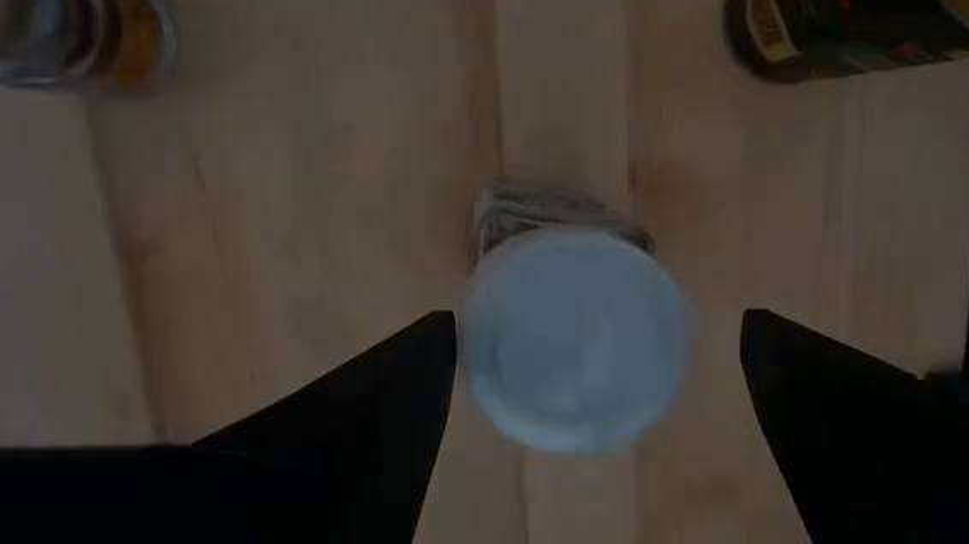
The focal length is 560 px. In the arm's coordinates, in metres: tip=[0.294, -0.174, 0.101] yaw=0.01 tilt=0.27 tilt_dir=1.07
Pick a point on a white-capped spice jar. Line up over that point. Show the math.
White-capped spice jar: at (574, 341)
Going straight down, the gripper lands at: (602, 337)
Gap right in the picture: about -0.005 m
Gap up in the picture: about -0.001 m
Picture right, in the arm's axes = (cos(yaw), sin(yaw)) = (cos(0.01), sin(0.01)) = (1.000, 0.010)
Picture up, in the arm's axes = (-sin(yaw), cos(yaw)) = (-0.010, 1.000)
Move = gap right * picture right + gap up * picture up = -0.005 * (1.000, 0.010) + (-0.001) * (-0.010, 1.000) = (-0.005, -0.001) m
Goal = tip + move = (0.294, -0.174) + (-0.005, -0.001) = (0.289, -0.175) m
Length of the move = sqrt((-0.005)^2 + (-0.001)^2) = 0.005 m
Lined up to begin with (within 0.02 m)? 0.005 < 0.02, so yes
